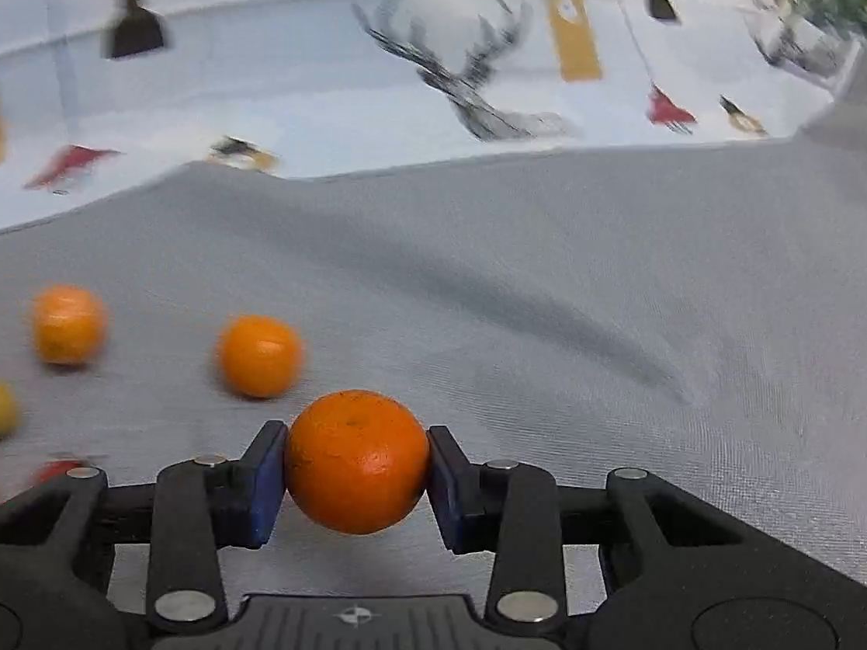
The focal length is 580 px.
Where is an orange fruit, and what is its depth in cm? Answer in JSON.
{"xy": [356, 451], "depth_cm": 11.9}
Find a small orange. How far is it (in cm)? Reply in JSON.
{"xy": [67, 318], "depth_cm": 23.9}
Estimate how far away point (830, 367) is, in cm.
23.6
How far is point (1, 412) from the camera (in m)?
0.207
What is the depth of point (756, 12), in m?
0.633
